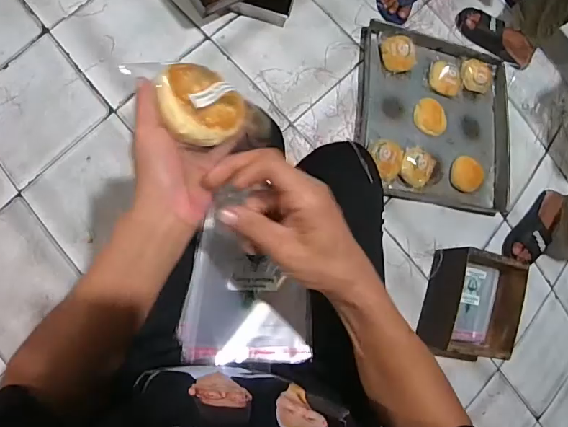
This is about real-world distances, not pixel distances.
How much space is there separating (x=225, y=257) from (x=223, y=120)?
148mm

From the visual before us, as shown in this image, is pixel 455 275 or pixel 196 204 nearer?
pixel 196 204

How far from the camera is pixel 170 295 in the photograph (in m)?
0.430

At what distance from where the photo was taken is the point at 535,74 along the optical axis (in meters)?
1.301

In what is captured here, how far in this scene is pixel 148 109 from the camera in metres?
0.374

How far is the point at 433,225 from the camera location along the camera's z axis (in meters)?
1.095

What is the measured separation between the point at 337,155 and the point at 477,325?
2.258 ft

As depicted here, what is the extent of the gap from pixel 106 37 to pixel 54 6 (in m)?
0.182

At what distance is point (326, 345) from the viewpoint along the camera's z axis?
1.673ft

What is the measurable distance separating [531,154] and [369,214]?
91.7cm

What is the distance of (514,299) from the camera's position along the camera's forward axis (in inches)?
39.04

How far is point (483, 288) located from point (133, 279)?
922mm

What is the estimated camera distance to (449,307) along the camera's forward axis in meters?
0.943

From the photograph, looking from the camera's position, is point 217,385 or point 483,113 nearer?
point 217,385

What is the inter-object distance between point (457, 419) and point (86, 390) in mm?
343

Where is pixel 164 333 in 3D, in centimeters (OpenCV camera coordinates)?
(-11.8, 12.5, 43.0)

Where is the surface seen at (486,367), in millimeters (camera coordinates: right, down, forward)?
(568, 436, 1089)

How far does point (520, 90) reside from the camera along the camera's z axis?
4.103 ft

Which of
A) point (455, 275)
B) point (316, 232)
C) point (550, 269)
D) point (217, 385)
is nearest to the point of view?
point (316, 232)

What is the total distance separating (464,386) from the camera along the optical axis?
42.43 inches

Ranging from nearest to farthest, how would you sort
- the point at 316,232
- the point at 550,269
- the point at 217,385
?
the point at 316,232, the point at 217,385, the point at 550,269

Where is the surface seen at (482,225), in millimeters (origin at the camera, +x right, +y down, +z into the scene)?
(548, 46, 1135)
